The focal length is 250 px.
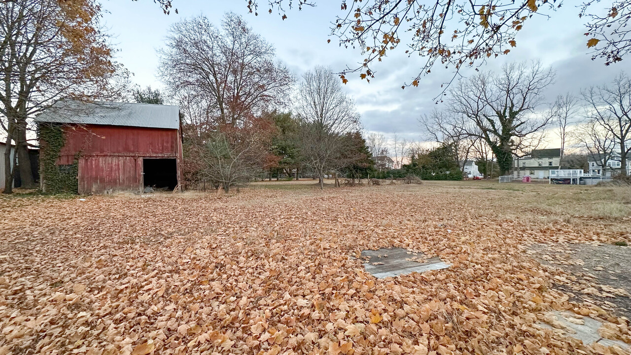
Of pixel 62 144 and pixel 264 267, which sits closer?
pixel 264 267

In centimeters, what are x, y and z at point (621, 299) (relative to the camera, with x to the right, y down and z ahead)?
(322, 129, 261)

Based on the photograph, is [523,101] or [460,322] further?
[523,101]

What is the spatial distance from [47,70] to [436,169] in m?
35.9

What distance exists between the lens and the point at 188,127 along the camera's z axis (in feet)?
73.9

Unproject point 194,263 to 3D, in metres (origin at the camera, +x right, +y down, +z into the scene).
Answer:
(-1.94, 1.38, 3.98)

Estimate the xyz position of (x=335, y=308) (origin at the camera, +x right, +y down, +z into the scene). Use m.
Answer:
(0.22, 1.41, 2.67)

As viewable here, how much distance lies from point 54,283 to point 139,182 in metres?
12.7

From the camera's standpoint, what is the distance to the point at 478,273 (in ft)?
11.1

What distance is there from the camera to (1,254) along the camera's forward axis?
4.35 metres

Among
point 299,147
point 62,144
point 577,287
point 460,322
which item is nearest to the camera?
point 460,322

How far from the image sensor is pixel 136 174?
14.1m

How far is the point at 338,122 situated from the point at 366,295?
1777 centimetres

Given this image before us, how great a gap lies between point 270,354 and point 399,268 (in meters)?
2.32

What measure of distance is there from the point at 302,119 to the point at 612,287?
1906 cm

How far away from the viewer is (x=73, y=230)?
5957mm

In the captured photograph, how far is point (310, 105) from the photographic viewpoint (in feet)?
65.6

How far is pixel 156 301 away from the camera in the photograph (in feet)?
9.43

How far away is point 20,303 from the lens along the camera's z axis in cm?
281

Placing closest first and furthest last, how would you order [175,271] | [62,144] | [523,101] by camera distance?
[175,271], [62,144], [523,101]

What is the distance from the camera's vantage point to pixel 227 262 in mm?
4051

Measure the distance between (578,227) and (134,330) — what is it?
27.7 ft
